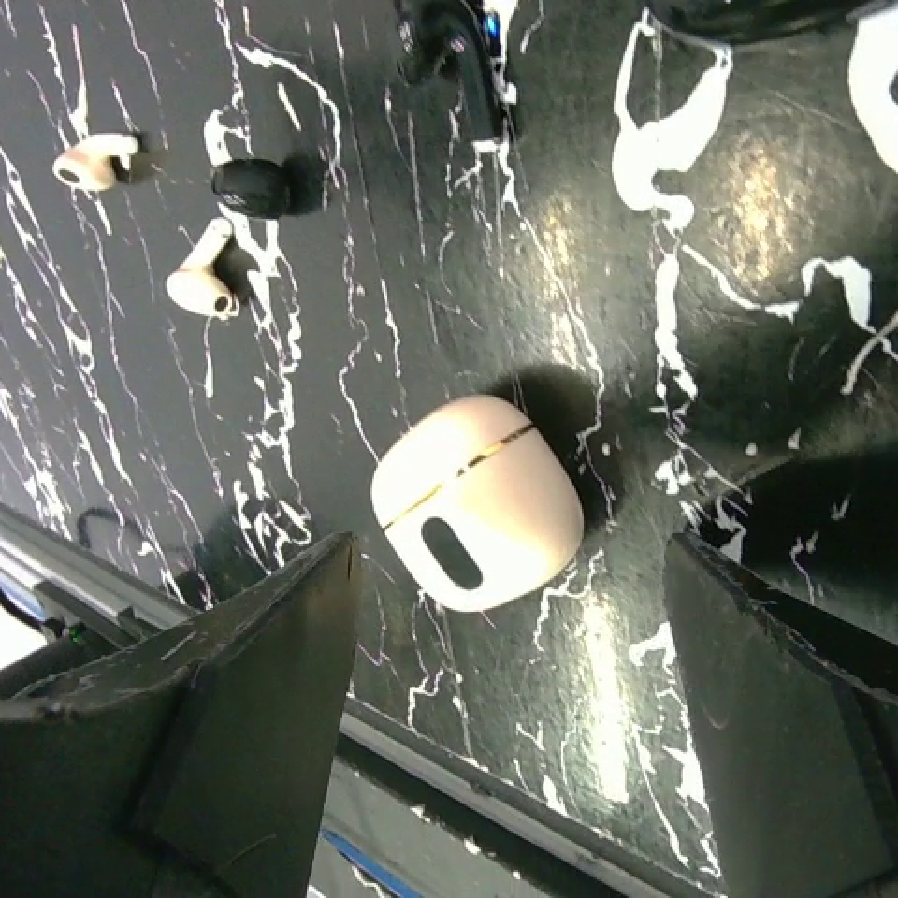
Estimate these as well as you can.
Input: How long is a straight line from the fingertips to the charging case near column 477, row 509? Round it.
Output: 1 centimetre
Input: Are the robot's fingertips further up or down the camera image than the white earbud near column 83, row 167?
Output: down
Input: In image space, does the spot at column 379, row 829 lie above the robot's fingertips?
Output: no
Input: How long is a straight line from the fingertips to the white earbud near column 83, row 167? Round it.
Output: 19 centimetres
